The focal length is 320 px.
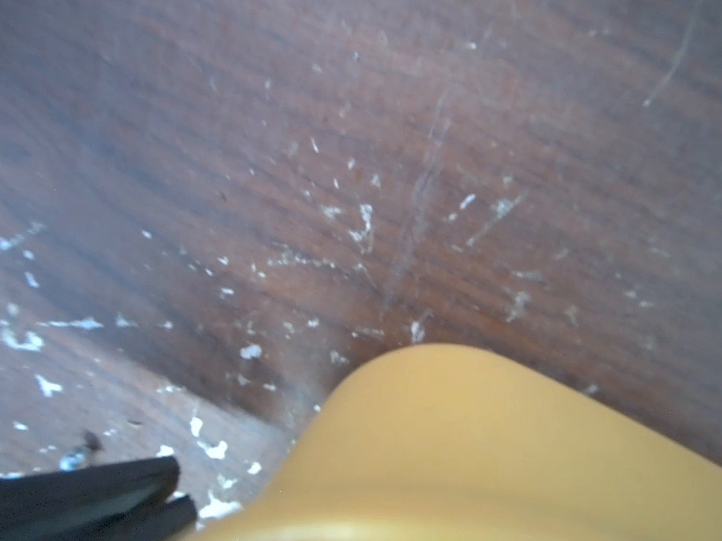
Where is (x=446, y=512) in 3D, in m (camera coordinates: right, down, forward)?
(0.011, 0.029, 0.040)

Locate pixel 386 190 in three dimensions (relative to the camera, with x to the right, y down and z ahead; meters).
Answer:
(0.007, -0.021, 0.087)

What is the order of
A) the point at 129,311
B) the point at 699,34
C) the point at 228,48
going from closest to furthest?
the point at 699,34, the point at 228,48, the point at 129,311

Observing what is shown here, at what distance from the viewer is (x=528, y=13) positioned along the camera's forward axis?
0.073 meters

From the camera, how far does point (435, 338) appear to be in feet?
0.303

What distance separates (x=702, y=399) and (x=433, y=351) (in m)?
0.070

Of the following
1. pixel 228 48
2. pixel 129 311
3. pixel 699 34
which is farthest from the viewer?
pixel 129 311

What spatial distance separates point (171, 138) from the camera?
0.098 meters

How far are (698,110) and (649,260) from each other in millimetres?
33

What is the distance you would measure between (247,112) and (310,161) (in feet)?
0.074

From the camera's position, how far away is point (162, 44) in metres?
0.093

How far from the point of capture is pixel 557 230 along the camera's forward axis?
0.262 feet

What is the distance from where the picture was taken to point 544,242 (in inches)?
3.19

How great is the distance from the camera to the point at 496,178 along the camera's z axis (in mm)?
81

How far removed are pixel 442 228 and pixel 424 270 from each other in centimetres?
1.2

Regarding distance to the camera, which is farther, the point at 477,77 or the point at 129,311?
the point at 129,311

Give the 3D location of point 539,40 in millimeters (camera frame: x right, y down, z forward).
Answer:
(42, -51, 73)

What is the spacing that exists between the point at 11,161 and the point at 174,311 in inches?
2.95

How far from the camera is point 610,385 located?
0.276 feet

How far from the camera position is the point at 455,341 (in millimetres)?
91

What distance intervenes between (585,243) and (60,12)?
0.537 ft

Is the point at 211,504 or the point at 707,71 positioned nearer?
the point at 707,71
